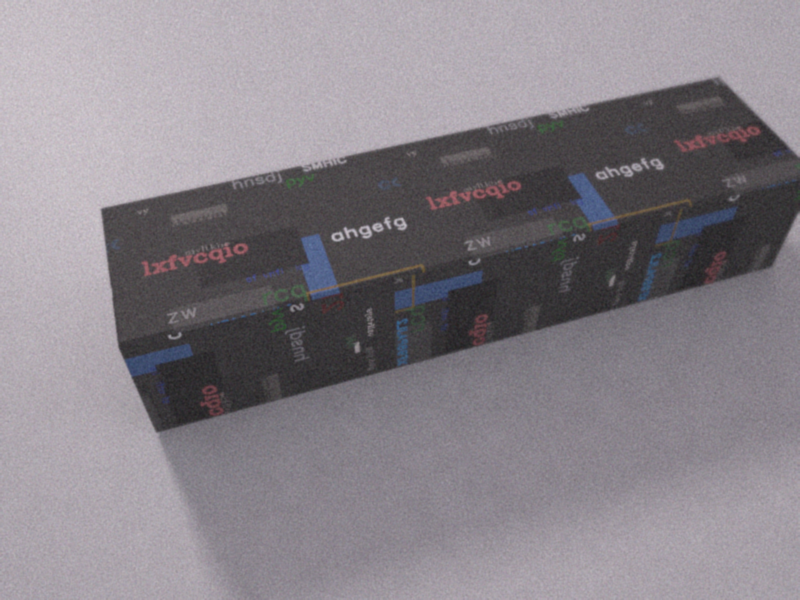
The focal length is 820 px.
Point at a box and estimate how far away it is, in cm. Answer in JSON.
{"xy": [439, 246], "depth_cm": 19.8}
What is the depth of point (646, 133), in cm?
22.5
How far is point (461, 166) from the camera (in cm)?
21.7
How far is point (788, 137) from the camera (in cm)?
28.2
